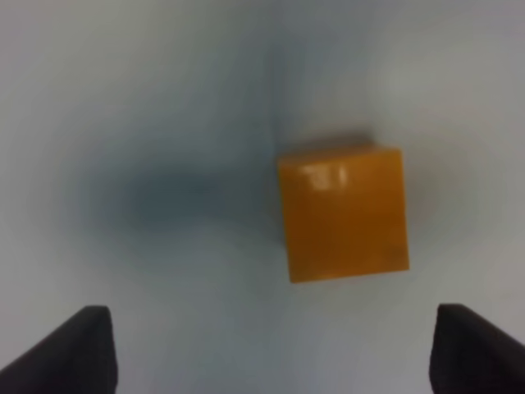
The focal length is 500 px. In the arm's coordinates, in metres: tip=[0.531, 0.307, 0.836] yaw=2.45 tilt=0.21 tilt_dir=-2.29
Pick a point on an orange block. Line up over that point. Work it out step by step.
Orange block: at (343, 194)
Where the gripper would land: (273, 234)
Error right in the image ≈ 0.022 m
Error up in the image ≈ 0.023 m
Image right, in the arm's axes = (cos(yaw), sin(yaw)) = (cos(2.45), sin(2.45)) = (-0.770, 0.638)
Image up, in the arm's axes = (-sin(yaw), cos(yaw)) = (-0.638, -0.770)
Move = error right × image right + error up × image up = 0.022 × (-0.770, 0.638) + 0.023 × (-0.638, -0.770) = (-0.032, -0.004) m
New position = tip + move = (0.531, 0.307) + (-0.032, -0.004) = (0.499, 0.303) m
Length of the move = √((-0.032)² + (-0.004)²) = 0.032 m
Lined up already (within 0.02 m)? 0.032 ≥ 0.02, so no
